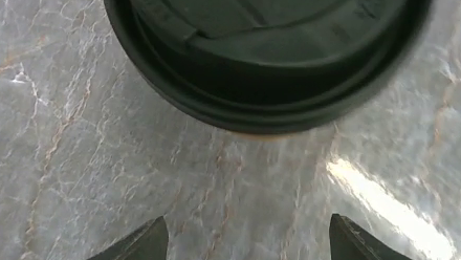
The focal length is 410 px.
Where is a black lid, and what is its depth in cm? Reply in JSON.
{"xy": [265, 15], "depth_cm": 9.3}
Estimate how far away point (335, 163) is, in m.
0.194
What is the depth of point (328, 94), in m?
0.105
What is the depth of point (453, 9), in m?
0.200
